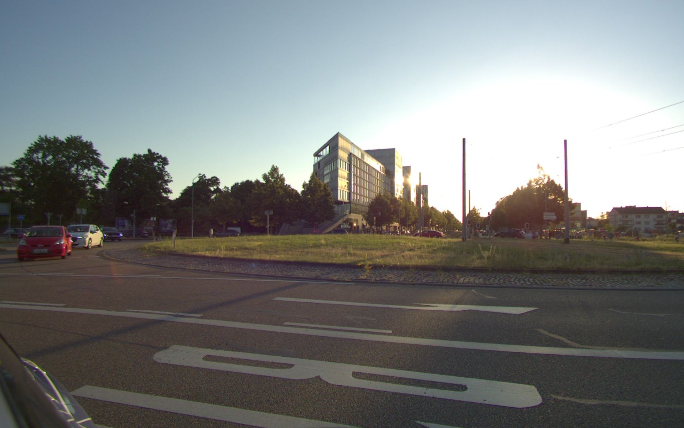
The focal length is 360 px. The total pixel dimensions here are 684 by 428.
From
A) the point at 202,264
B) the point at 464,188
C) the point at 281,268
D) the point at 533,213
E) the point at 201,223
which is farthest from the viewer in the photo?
the point at 201,223

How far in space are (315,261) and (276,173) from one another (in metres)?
58.2

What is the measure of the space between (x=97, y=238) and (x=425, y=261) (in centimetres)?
2262

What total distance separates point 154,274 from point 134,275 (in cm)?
50

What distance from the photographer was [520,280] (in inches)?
340

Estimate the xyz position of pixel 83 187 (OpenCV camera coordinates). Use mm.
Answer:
(-53842, -5290, 75732)

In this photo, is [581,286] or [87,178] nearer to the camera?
[581,286]

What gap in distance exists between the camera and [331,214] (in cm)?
7153

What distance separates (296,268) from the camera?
35.6 ft

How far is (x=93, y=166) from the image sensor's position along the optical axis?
76219 millimetres

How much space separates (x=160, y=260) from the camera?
538 inches

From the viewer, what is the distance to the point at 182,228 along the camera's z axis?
73.3 meters

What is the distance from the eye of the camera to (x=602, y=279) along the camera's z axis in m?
8.83

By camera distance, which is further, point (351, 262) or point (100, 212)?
point (100, 212)

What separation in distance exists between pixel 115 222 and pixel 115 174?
375 inches

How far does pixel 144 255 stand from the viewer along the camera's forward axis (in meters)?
16.2

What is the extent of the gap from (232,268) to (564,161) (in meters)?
30.2

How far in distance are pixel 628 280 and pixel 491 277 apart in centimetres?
314

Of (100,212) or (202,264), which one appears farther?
(100,212)

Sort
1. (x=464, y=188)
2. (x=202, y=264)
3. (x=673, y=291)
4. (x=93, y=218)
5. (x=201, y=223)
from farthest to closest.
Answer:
(x=201, y=223) > (x=93, y=218) > (x=464, y=188) > (x=202, y=264) > (x=673, y=291)

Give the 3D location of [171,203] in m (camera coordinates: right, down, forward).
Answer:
(-35.99, -1.90, 77.34)

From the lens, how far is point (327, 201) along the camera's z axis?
7026 cm

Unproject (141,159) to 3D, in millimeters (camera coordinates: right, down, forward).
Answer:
(-38309, -10128, 69709)
